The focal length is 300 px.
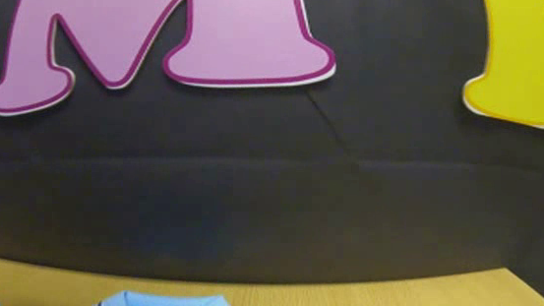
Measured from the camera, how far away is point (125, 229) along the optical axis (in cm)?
32.1

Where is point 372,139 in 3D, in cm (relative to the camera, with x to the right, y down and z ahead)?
(10.2, -1.9, 29.1)

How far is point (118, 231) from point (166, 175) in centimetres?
11.7

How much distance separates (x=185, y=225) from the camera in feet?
1.059

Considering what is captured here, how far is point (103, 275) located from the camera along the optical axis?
36.0 centimetres

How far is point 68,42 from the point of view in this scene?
0.218 metres

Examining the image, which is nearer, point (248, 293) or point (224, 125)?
point (224, 125)

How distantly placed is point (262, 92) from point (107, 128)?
0.157 m

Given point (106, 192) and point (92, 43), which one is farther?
point (106, 192)

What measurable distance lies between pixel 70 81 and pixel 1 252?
395 mm

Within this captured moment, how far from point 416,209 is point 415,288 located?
0.176 metres

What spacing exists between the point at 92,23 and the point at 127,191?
215 millimetres

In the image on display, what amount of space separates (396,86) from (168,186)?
262 millimetres

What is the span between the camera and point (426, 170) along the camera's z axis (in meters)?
0.307

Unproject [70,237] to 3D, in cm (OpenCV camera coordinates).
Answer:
(-27.5, 11.6, 32.0)

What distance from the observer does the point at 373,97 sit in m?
0.274

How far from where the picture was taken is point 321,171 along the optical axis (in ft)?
0.997

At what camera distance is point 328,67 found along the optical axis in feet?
0.851

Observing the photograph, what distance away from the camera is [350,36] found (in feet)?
0.813

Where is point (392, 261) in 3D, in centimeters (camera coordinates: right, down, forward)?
(17.6, 16.4, 37.1)
